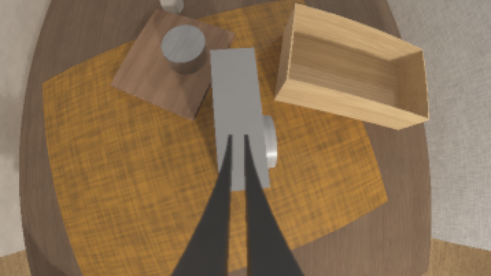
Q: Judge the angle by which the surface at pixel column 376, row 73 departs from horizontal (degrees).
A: 0°
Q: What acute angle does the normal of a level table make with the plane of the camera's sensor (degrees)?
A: 80°
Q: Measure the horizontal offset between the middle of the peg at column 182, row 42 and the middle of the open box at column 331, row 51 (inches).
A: 8 inches
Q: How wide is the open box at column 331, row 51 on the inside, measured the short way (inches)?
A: 4 inches
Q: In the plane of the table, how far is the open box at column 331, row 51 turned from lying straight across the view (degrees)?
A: 11°
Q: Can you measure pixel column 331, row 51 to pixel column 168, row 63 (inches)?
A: 8 inches
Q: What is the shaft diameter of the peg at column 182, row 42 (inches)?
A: 2 inches
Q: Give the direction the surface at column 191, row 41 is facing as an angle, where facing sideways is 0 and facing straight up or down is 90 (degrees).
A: 90°
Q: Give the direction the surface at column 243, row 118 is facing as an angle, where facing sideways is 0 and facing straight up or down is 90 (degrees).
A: 90°
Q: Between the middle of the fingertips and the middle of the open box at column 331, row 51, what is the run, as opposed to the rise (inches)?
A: 7 inches
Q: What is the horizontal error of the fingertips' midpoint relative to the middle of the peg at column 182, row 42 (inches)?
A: 5 inches
